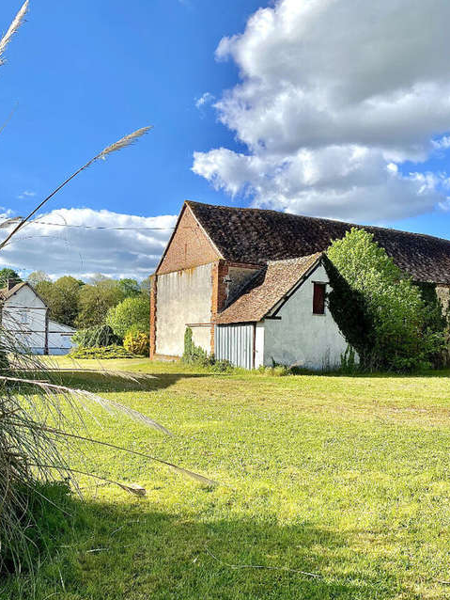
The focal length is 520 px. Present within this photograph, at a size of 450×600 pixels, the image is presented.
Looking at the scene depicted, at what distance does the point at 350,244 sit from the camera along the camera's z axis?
22.5 metres

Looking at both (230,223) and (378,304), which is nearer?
(378,304)

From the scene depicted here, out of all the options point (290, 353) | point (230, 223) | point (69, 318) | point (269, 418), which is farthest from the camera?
point (69, 318)

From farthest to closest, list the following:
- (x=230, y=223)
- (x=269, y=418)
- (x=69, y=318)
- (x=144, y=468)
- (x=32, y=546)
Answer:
(x=69, y=318) → (x=230, y=223) → (x=269, y=418) → (x=144, y=468) → (x=32, y=546)

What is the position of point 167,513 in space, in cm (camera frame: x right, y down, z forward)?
(-46, 169, 400)

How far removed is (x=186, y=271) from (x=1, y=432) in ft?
77.3

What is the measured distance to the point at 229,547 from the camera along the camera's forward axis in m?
3.36

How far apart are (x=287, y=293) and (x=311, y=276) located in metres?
1.43

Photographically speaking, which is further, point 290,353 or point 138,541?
point 290,353

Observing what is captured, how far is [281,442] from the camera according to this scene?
7.00 metres

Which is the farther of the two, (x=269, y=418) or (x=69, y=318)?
(x=69, y=318)

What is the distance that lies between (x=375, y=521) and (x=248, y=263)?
20.1 meters

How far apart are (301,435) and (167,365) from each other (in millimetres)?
18124

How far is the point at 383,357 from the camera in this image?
71.9 feet

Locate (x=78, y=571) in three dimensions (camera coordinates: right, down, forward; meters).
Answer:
(-0.85, 1.58, 2.90)

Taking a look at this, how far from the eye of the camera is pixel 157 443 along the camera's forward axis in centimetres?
664

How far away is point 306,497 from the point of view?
4537 mm

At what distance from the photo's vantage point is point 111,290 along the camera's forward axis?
170 ft

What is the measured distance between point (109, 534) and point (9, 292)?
195cm

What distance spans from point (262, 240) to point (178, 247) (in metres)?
4.57

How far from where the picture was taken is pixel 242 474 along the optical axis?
5.23 meters

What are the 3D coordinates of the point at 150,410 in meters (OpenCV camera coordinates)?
(-1.41, 2.09, 9.62)

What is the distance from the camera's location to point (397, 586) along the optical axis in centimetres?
295
